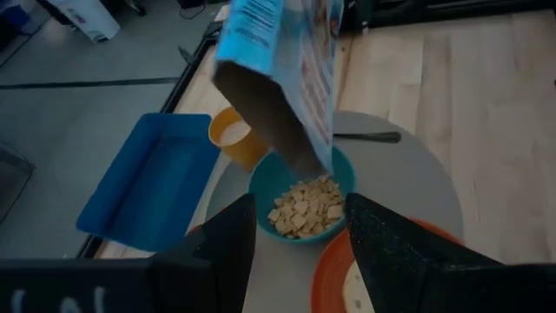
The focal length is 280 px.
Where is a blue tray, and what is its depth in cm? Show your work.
Pixel: (140, 208)
Edges: (123, 244), (180, 114)
Span in the image = sqrt((180 - 123)^2 + (244 - 114)^2) = 142 px
Physical span: about 26.3 cm
Depth = focal length * physical span / span in the image = 280 * 26.3 / 142 = 51.9 cm
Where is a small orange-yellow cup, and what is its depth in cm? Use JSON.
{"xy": [248, 150], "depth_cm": 44.4}
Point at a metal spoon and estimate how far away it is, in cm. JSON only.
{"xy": [391, 137], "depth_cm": 45.0}
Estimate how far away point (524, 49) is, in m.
0.464
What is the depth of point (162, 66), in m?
2.536
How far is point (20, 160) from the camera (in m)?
2.349
